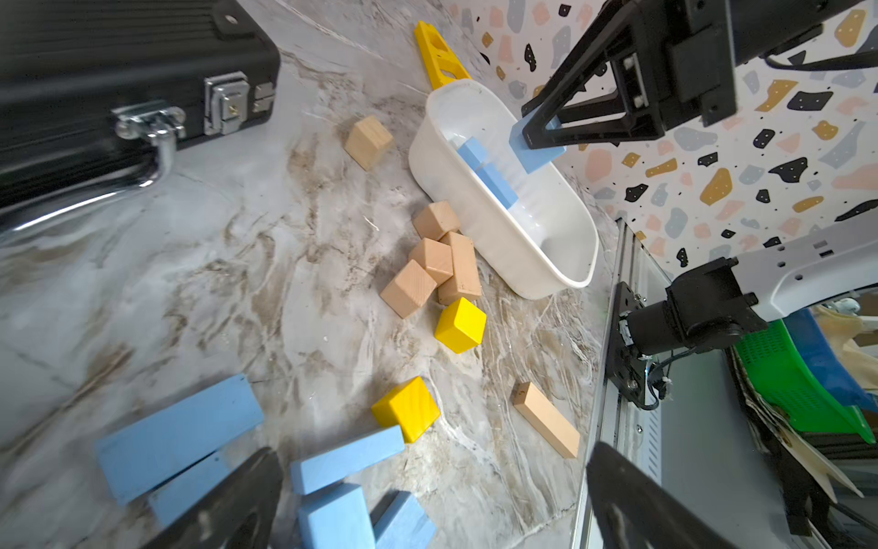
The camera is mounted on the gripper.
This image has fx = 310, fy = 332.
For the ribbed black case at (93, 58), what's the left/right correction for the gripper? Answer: left: 16.1 centimeters
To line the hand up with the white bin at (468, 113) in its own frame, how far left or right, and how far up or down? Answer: right: 4.2 centimeters, up: 9.3 centimeters
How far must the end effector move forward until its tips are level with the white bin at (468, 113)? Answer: ~37.1 centimeters
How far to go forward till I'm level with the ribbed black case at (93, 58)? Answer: ~11.4 centimeters
